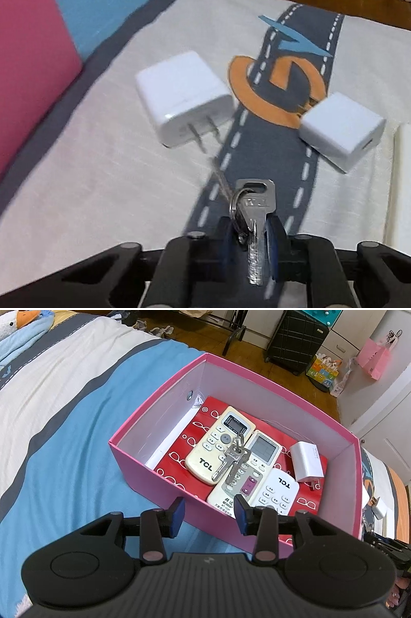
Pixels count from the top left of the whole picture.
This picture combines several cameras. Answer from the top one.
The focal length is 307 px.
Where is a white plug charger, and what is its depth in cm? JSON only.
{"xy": [183, 99], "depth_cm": 17.8}
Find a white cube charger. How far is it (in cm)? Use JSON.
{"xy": [341, 126], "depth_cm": 17.5}
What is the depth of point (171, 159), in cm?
18.4
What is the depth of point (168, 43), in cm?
24.9
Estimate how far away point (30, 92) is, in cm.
18.2
